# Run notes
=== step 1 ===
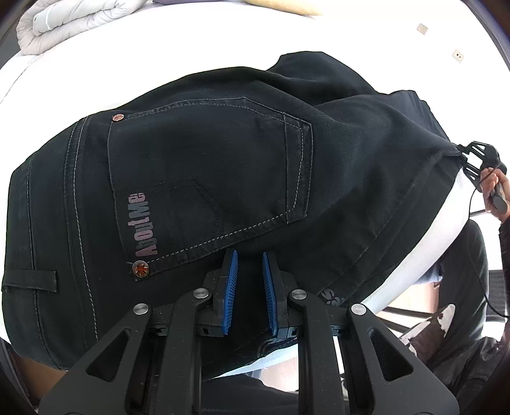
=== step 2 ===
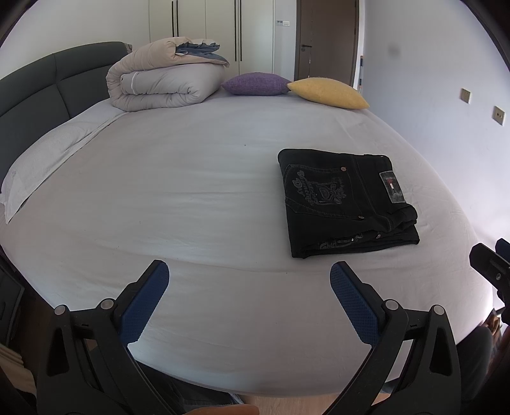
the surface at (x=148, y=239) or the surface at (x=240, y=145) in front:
The surface at (x=148, y=239)
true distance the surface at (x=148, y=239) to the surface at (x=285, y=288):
28.3 centimetres
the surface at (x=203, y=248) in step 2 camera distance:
35.4 centimetres
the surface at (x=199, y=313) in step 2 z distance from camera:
26.6 centimetres
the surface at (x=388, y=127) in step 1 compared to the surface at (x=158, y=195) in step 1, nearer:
The surface at (x=158, y=195) in step 1
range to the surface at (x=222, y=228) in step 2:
39.1 centimetres
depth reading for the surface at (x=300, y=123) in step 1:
13.2 centimetres
